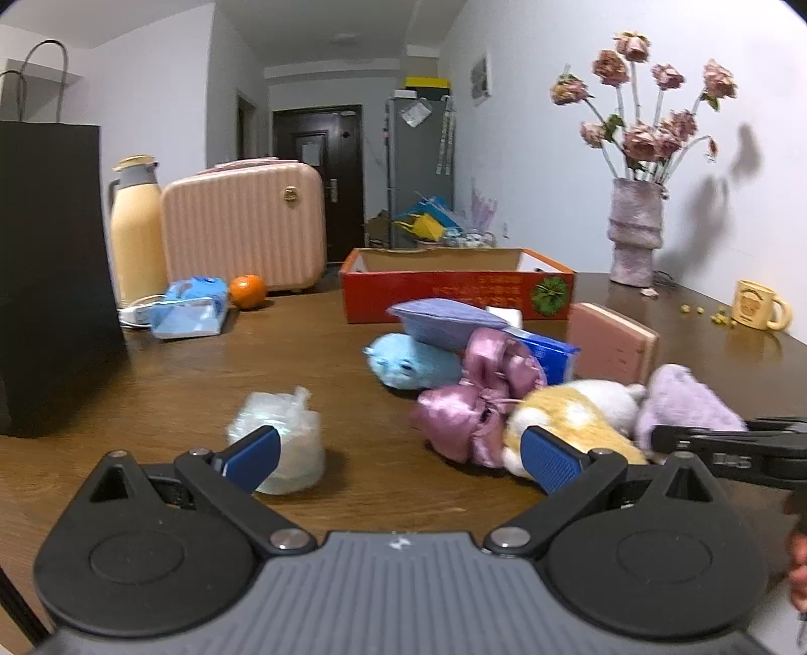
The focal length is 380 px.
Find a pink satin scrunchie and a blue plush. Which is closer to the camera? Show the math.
Pink satin scrunchie: at (463, 419), depth ≈ 22.5 cm
Blue plush: at (407, 365), depth ≈ 31.5 cm
Compare the depths: 22.5 < 31.5
Closer: pink satin scrunchie
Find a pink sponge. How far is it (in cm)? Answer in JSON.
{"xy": [679, 399], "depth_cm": 19.9}
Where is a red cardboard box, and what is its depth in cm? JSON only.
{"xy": [525, 280], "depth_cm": 49.3}
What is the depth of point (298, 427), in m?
0.206
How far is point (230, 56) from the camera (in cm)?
244.5
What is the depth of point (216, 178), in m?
0.562
